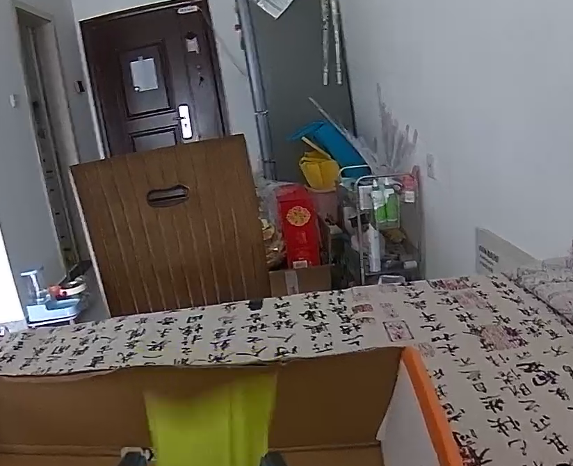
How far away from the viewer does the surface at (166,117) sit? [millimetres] Around 4443 millimetres.
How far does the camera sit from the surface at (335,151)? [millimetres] Around 2536 millimetres.
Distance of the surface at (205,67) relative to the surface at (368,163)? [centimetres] Around 267.4 centimetres.
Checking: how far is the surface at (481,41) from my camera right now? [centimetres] Around 122.2 centimetres.
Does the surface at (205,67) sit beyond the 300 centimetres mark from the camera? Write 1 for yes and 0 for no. 1
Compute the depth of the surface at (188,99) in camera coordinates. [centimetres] Around 443.8 centimetres.
